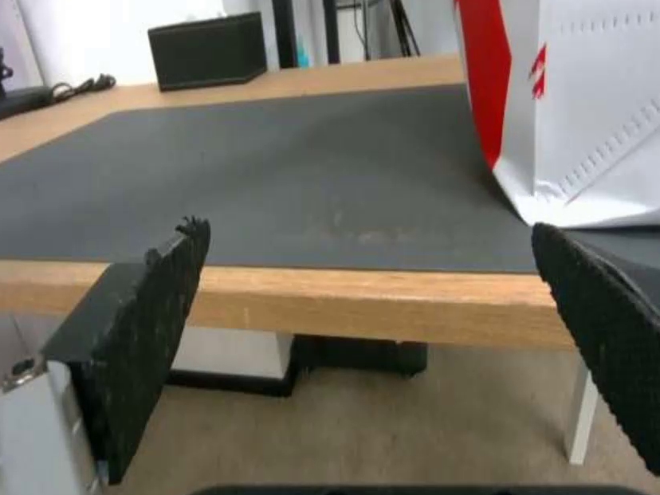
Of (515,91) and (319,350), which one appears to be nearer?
(515,91)

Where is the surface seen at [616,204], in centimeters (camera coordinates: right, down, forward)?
(18.0, -2.0, 23.7)

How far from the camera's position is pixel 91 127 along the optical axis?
2.115 ft

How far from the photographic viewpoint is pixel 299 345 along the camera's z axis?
131.6 cm

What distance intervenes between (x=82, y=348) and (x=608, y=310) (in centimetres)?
11.4

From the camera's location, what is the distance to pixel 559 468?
37.81 inches

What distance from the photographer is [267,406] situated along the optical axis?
1.243 metres

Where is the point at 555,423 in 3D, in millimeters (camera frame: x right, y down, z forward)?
(617, 361, 1049)

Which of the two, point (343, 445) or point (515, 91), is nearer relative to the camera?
point (515, 91)

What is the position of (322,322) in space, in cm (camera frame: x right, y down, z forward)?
(-0.5, 3.7, 25.9)

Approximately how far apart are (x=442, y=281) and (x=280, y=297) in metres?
0.105

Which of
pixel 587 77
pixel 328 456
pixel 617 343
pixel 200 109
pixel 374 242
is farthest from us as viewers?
pixel 328 456

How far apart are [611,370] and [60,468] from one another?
0.111 meters

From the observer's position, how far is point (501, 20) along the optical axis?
23.4 centimetres

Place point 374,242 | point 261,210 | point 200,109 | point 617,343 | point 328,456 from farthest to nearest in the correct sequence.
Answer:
point 328,456, point 200,109, point 261,210, point 374,242, point 617,343

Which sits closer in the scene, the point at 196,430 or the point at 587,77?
the point at 587,77

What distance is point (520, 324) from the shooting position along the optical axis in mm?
224

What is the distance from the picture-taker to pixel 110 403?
0.078 meters

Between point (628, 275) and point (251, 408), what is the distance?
4.145 ft

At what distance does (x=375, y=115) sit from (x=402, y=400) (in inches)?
33.28

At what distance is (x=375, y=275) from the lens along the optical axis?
0.827ft

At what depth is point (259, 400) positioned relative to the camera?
1271 mm

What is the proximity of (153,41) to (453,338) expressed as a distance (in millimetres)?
783
